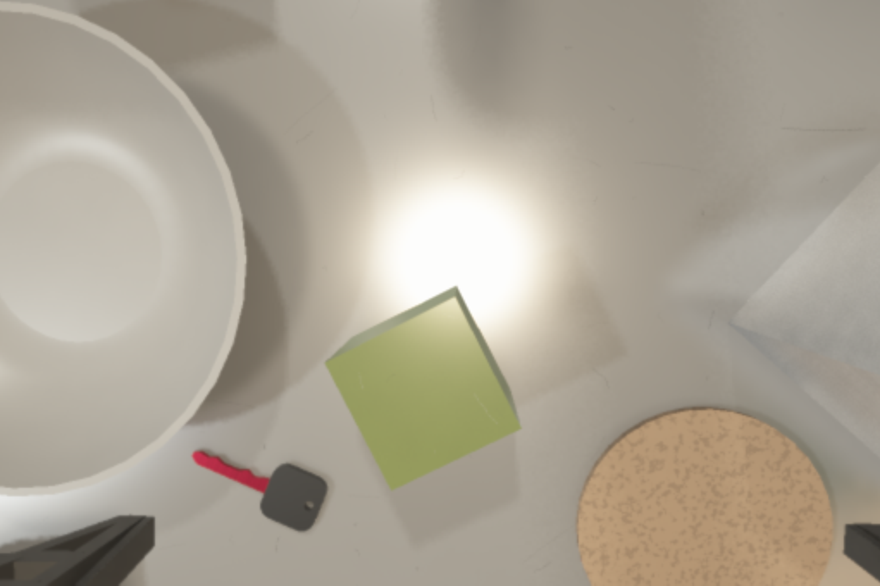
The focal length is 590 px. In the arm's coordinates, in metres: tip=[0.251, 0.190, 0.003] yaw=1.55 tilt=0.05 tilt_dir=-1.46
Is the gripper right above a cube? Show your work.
Cube: pixel (424, 388)
Going straight down, the gripper lands at: (481, 381)
Gap right in the image ≈ -0.018 m
Gap up in the image ≈ -0.002 m
Image right, in the arm's axes = (cos(yaw), sin(yaw)) = (cos(1.55), sin(1.55)) = (0.021, 1.000)
Image up, in the arm's axes = (-sin(yaw), cos(yaw)) = (-1.000, 0.021)
Move = gap right · image right + gap up · image up = -0.018 · (0.021, 1.000) + (-0.002) · (-1.000, 0.021) = (0.002, -0.018) m
Target = tip + move = (0.251, 0.190) + (0.002, -0.018) = (0.253, 0.172) m
Distance to move = √(0.002² + (-0.018)²) = 0.018 m
Lined up (within 0.02 m)? 0.018 < 0.02, so yes
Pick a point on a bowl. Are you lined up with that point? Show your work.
Bowl: pixel (45, 250)
Going straight down, the gripper lands at: (481, 381)
Gap right in the image ≈ -0.174 m
Gap up in the image ≈ 0.039 m
Image right, in the arm's axes = (cos(yaw), sin(yaw)) = (cos(1.55), sin(1.55)) = (0.021, 1.000)
Image up, in the arm's axes = (-sin(yaw), cos(yaw)) = (-1.000, 0.021)
Move = gap right · image right + gap up · image up = -0.174 · (0.021, 1.000) + 0.039 · (-1.000, 0.021) = (-0.043, -0.173) m
Target = tip + move = (0.251, 0.190) + (-0.043, -0.173) = (0.208, 0.017) m
Distance to move = √((-0.043)² + (-0.173)²) = 0.178 m
Lined up (within 0.02 m)? 0.178 ≥ 0.02, so no
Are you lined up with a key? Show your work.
Key: pixel (276, 490)
Going straight down, the gripper lands at: (481, 381)
Gap right in the image ≈ -0.081 m
Gap up in the image ≈ -0.058 m
Image right, in the arm's axes = (cos(yaw), sin(yaw)) = (cos(1.55), sin(1.55)) = (0.021, 1.000)
Image up, in the arm's axes = (-sin(yaw), cos(yaw)) = (-1.000, 0.021)
Move = gap right · image right + gap up · image up = -0.081 · (0.021, 1.000) + (-0.058) · (-1.000, 0.021) = (0.056, -0.082) m
Target = tip + move = (0.251, 0.190) + (0.056, -0.082) = (0.307, 0.108) m
Distance to move = √(0.056² + (-0.082)²) = 0.099 m
Lined up (within 0.02 m)? 0.099 ≥ 0.02, so no
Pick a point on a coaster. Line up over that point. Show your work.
Coaster: pixel (703, 505)
Going straight down, the gripper lands at: (481, 381)
Gap right in the image ≈ 0.088 m
Gap up in the image ≈ -0.058 m
Image right, in the arm's axes = (cos(yaw), sin(yaw)) = (cos(1.55), sin(1.55)) = (0.021, 1.000)
Image up, in the arm's axes = (-sin(yaw), cos(yaw)) = (-1.000, 0.021)
Move = gap right · image right + gap up · image up = 0.088 · (0.021, 1.000) + (-0.058) · (-1.000, 0.021) = (0.060, 0.087) m
Target = tip + move = (0.251, 0.190) + (0.060, 0.087) = (0.311, 0.277) m
Distance to move = √(0.060² + 0.087²) = 0.106 m
Lined up before the move (within 0.02 m)? 0.106 ≥ 0.02, so no
